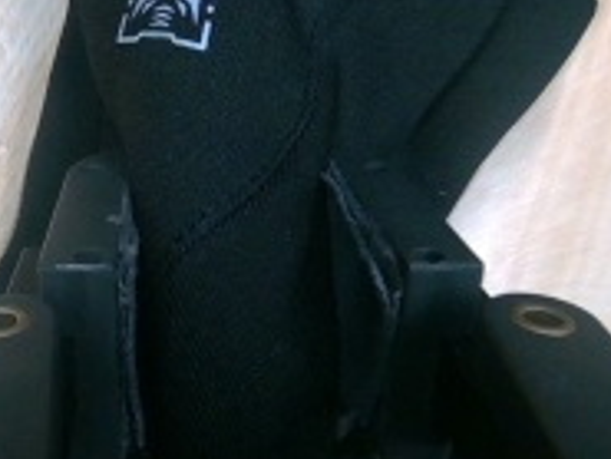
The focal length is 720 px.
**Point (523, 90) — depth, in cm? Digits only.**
13.3

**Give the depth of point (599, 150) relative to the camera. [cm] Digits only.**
15.6

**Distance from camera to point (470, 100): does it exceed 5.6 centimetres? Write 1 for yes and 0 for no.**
1

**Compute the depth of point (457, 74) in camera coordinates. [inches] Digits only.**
4.6

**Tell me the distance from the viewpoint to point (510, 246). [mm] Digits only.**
146

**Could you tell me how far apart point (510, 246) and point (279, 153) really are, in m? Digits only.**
0.072

